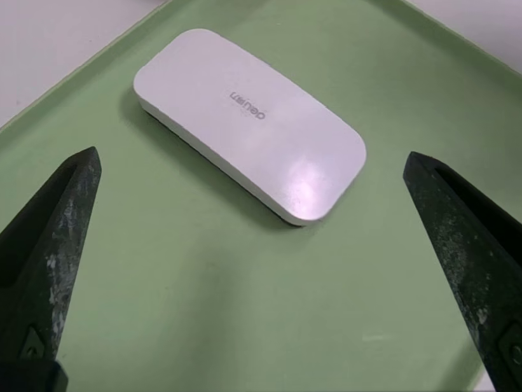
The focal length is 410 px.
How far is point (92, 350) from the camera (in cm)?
19.9
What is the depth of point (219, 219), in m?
0.225
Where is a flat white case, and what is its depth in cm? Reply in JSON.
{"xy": [248, 125], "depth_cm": 21.1}
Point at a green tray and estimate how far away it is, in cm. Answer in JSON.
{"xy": [449, 59], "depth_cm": 27.0}
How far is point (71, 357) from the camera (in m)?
0.197
